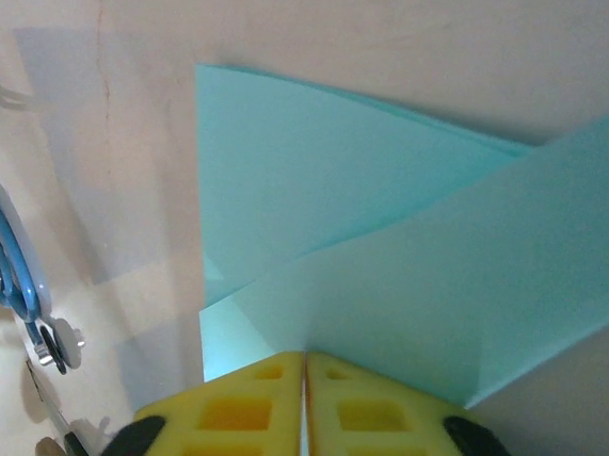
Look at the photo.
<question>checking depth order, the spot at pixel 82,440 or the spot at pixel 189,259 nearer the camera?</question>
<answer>The spot at pixel 189,259.</answer>
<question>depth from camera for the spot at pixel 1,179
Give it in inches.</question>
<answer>Roughly 12.3 in.</answer>
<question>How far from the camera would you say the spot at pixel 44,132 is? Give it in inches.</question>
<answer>Roughly 7.5 in.</answer>
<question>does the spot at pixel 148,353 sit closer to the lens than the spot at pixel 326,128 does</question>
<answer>No.</answer>
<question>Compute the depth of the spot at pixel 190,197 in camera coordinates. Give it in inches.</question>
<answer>Roughly 4.3 in.</answer>
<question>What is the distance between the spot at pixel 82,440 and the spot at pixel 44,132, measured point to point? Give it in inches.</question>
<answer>Roughly 17.0 in.</answer>
